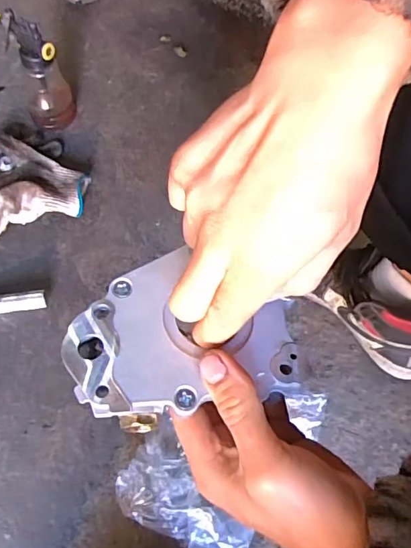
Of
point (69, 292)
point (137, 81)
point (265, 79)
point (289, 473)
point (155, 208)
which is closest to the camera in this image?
point (265, 79)

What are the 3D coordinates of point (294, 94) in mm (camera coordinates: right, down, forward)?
(36, -73, 191)

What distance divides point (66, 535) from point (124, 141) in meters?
0.53

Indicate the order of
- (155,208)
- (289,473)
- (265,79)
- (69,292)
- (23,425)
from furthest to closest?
(155,208), (69,292), (23,425), (289,473), (265,79)

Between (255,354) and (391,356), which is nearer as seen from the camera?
(255,354)

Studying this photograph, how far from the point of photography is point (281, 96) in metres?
0.19

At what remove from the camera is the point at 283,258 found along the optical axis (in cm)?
20.7

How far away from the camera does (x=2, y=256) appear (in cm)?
57.8

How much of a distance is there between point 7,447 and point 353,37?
0.51 m

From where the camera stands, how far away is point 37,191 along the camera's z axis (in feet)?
1.94

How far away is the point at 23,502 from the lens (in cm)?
48.9

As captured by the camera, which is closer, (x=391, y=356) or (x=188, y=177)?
(x=188, y=177)

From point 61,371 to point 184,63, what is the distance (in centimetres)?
57.9

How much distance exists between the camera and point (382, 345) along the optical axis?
0.58m

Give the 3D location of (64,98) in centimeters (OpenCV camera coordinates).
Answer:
(-20.4, -25.5, 65.2)

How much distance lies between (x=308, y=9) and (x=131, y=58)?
668 mm

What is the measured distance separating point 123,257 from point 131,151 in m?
0.18

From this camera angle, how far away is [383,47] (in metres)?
0.18

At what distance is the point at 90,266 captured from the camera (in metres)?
0.61

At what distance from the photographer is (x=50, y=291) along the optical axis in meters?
0.58

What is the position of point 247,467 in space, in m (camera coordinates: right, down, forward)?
(0.019, 0.092, 0.224)

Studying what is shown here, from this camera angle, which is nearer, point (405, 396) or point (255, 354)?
point (255, 354)

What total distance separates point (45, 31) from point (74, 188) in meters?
0.37
